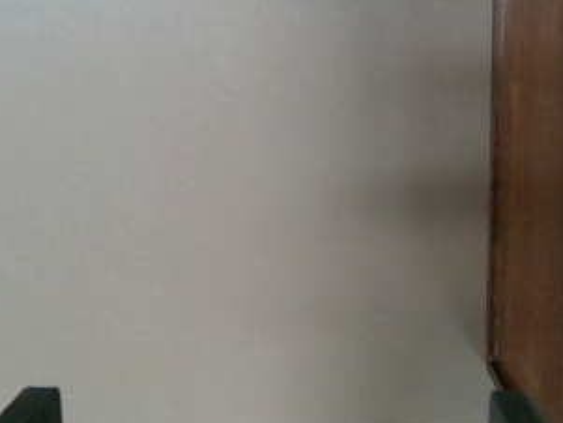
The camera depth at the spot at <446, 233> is 61.0 centimeters.
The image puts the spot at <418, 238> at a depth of 61.2 centimeters.
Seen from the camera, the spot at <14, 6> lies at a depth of 57.0 centimeters.
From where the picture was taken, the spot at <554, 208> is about 43.9 centimeters away.
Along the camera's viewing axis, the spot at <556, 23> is 41.7 centimeters out.
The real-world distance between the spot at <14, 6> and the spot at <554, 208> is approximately 43.1 centimeters.
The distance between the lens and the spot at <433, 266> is 61.9 centimeters.
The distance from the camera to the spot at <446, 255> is 61.5 centimeters.
